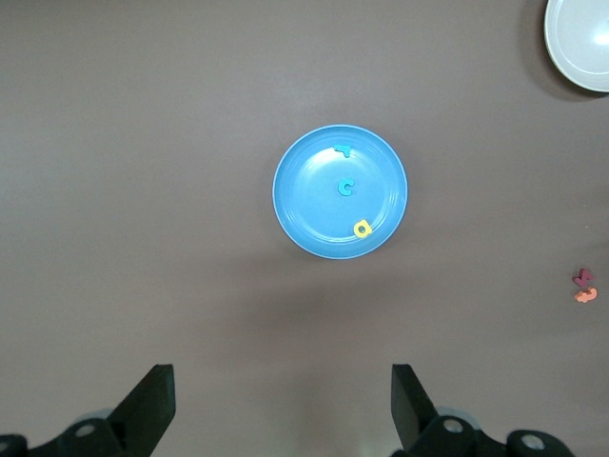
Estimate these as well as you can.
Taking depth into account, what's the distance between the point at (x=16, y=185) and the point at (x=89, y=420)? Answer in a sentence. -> In the real scene, the point at (x=16, y=185) and the point at (x=89, y=420) are separated by 62.0cm, point to point.
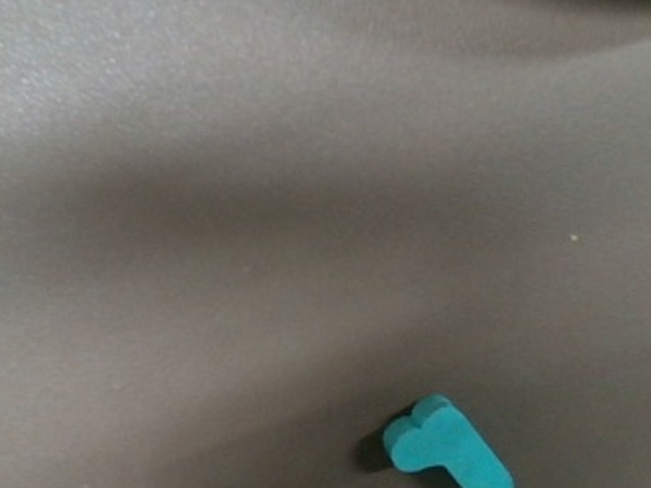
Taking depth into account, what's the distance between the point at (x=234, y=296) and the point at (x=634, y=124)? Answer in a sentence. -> In the real scene, the point at (x=234, y=296) and the point at (x=634, y=124) are separated by 8.5cm, point to point.
